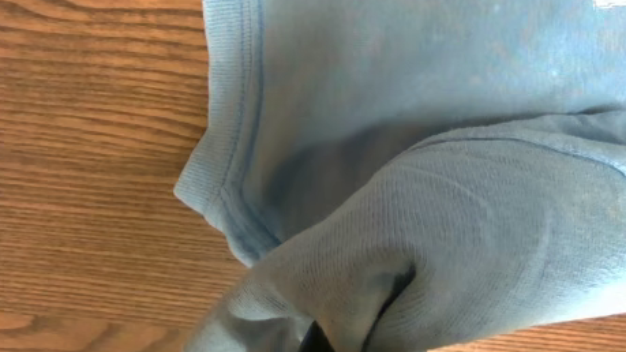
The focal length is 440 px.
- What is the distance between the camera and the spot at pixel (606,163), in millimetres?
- Roughly 158 mm.
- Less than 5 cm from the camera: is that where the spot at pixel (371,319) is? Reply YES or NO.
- NO
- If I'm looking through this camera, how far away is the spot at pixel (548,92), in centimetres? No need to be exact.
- Estimated at 16 cm.
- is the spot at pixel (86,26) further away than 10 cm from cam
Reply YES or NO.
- YES
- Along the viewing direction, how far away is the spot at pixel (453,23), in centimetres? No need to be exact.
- I'd say 16 cm.
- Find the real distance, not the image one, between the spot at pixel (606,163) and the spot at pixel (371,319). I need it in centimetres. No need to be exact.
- My estimate is 12 cm.
